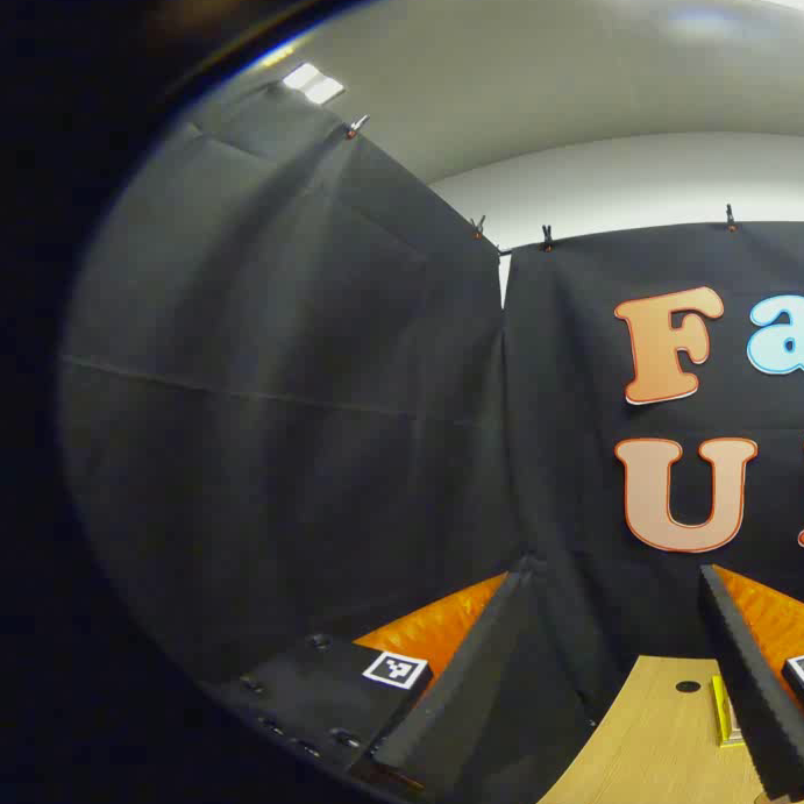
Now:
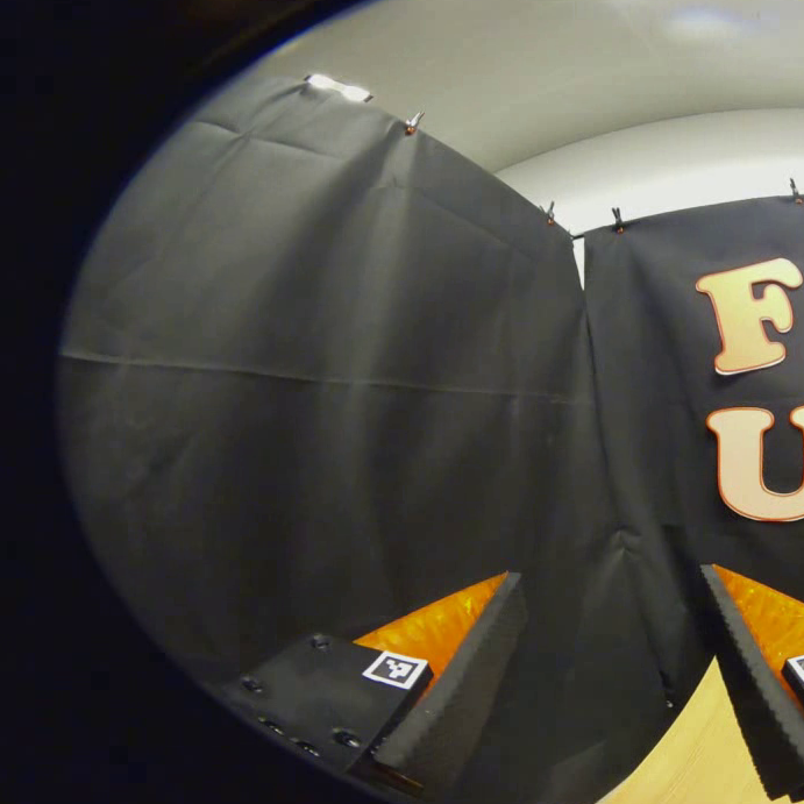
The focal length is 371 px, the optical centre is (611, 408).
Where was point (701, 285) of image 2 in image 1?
[620, 311]
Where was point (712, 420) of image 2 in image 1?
[620, 449]
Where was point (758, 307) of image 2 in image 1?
[675, 337]
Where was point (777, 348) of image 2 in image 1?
[691, 379]
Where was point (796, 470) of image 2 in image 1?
[704, 502]
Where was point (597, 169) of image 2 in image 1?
[535, 185]
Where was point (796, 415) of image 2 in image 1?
[705, 448]
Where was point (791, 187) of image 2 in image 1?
[727, 214]
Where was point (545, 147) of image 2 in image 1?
[485, 159]
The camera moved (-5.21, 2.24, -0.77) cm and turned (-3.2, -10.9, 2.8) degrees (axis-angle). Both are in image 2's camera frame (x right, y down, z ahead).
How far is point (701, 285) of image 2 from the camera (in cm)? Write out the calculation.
In image 1: (620, 311)
Lens distortion: too large to triangulate
Estimated depth ≈ 91.0 cm
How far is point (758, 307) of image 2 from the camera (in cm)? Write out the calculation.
In image 1: (675, 337)
Lens distortion: too large to triangulate
Estimated depth ≈ 83.2 cm
